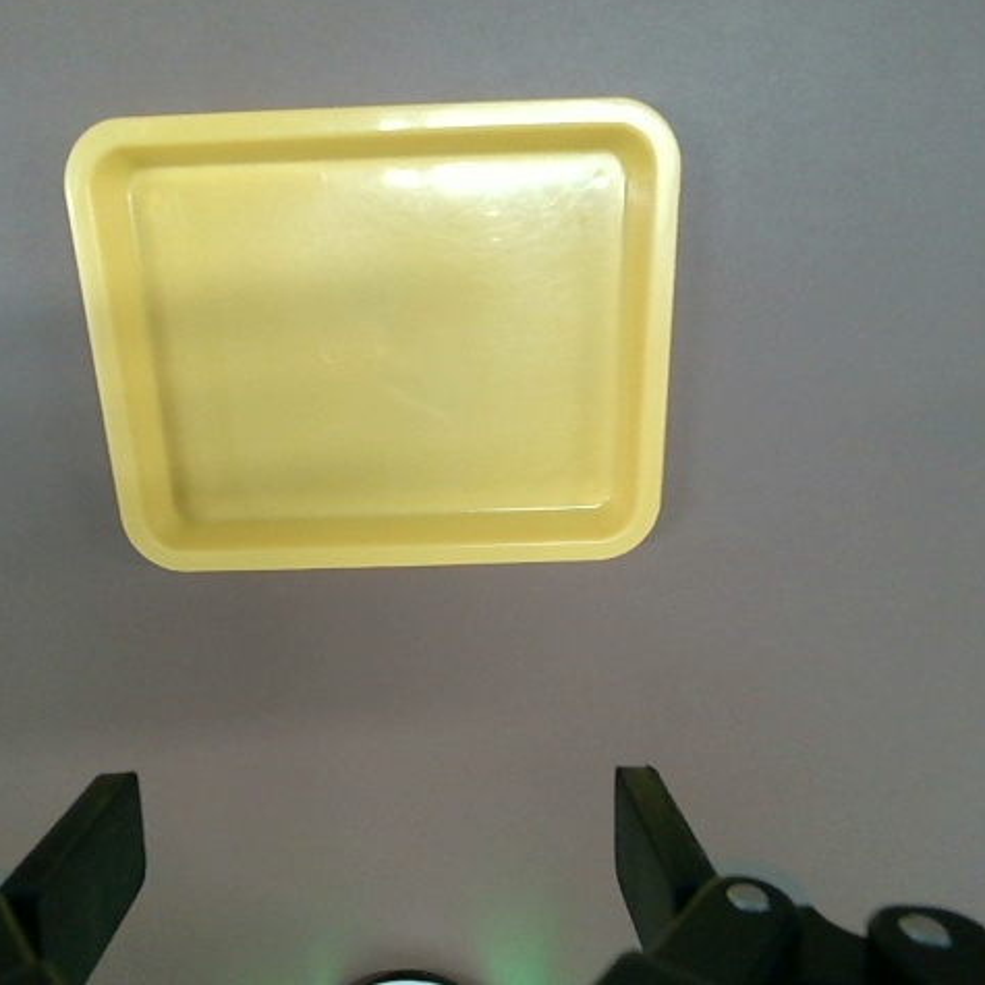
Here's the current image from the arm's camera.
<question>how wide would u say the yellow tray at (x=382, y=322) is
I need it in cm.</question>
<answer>The physical width of the yellow tray at (x=382, y=322) comes out to 32.7 cm.</answer>
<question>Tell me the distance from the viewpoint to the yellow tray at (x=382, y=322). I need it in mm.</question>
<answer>The distance between the lens and the yellow tray at (x=382, y=322) is 480 mm.</answer>
